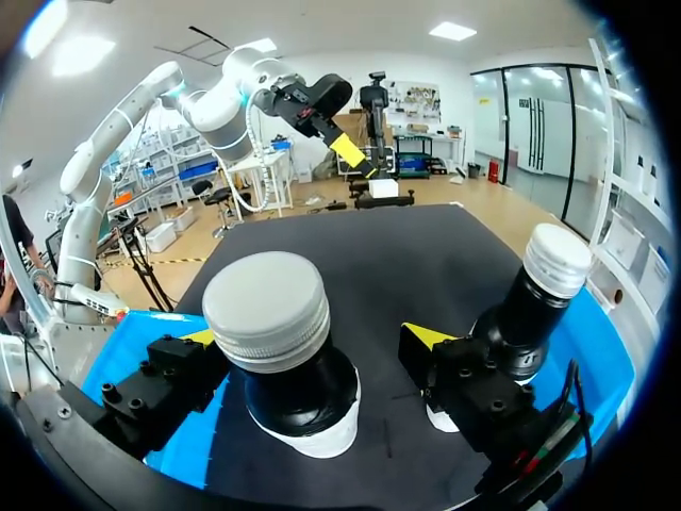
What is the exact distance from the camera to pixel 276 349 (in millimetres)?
56

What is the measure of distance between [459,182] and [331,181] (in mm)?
2175

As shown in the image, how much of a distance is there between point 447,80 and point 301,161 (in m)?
3.44

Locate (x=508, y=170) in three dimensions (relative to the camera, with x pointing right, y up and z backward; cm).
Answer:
(329.0, 143.6, -295.1)

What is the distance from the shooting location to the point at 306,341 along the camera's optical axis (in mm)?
61

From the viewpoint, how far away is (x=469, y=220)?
0.51 meters

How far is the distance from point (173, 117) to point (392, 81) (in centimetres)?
423.3

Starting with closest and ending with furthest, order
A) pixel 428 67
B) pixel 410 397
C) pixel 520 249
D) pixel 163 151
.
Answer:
1. pixel 410 397
2. pixel 520 249
3. pixel 428 67
4. pixel 163 151

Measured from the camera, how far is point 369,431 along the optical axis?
162 mm

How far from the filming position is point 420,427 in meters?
0.15

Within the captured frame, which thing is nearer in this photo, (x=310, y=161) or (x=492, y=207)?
(x=492, y=207)

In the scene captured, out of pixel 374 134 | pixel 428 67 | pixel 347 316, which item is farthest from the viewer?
pixel 428 67

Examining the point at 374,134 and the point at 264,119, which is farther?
the point at 264,119

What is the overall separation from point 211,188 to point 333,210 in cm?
170.2

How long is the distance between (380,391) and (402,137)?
4167 millimetres

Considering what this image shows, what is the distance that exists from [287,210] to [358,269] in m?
2.53

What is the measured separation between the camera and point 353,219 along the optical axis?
56.3cm

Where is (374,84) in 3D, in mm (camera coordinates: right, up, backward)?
(497, 1786, -1928)

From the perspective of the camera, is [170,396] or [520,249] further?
[520,249]

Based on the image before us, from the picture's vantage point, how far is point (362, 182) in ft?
9.47

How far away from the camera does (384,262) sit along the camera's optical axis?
15.87 inches

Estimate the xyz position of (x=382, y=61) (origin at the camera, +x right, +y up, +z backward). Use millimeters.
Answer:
(1001, 3464, -2973)

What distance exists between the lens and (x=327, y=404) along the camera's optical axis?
3.14 inches
